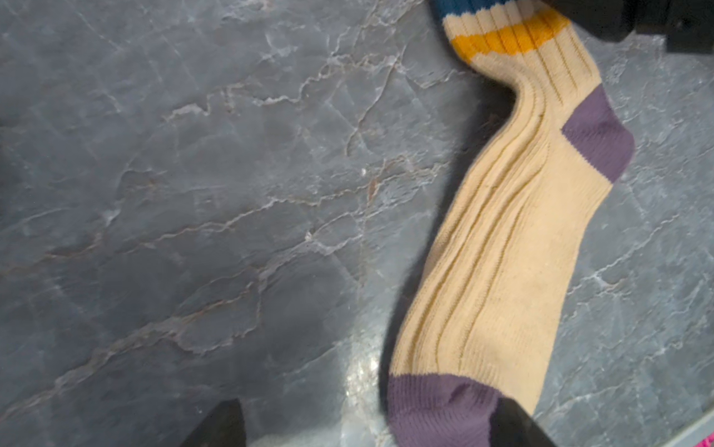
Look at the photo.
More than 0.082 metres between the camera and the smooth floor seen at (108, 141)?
yes

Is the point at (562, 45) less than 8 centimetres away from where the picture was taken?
no

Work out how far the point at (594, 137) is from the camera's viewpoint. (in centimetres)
18.3 centimetres

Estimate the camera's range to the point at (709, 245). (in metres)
0.217 metres

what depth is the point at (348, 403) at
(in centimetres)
15.0 centimetres

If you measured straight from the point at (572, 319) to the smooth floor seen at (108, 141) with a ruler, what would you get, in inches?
8.3 inches

